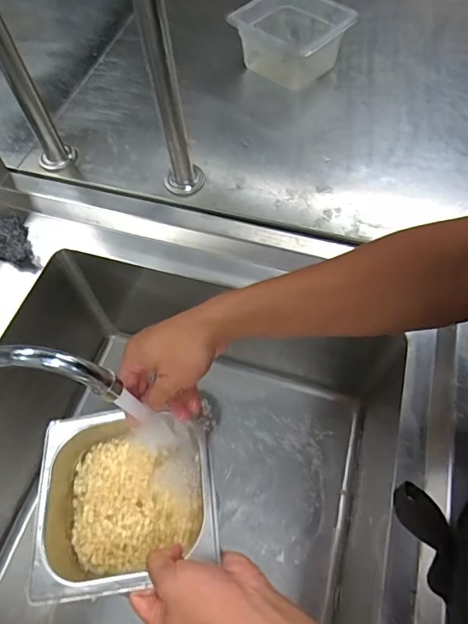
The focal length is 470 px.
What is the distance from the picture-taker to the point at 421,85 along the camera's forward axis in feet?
2.406

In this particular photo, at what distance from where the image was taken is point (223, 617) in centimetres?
38.4

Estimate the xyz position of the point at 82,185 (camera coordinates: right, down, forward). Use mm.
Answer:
(-234, -195, 698)

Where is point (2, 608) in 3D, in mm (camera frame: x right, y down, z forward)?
(-332, 419, 723)

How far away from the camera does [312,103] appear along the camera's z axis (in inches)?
29.10

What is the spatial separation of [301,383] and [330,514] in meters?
0.205

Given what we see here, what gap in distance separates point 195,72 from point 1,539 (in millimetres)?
837

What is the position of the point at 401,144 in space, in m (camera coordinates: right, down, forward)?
(0.252, -0.254, 0.678)

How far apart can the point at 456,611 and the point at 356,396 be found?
0.427 m

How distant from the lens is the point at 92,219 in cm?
68.2

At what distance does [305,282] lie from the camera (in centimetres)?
40.0

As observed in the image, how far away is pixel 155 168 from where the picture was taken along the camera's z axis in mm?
688

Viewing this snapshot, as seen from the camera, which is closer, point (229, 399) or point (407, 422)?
point (407, 422)

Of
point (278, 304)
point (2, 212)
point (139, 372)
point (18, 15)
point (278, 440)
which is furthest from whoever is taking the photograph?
point (18, 15)

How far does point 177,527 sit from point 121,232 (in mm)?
388

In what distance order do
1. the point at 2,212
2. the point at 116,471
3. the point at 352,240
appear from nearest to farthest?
the point at 116,471
the point at 352,240
the point at 2,212

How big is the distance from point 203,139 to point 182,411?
1.434ft

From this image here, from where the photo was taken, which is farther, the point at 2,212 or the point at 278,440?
the point at 278,440

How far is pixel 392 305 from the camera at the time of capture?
15.10 inches

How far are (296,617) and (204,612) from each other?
0.071 m

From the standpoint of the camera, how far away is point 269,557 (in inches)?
28.77

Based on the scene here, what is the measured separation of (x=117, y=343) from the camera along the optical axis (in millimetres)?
922
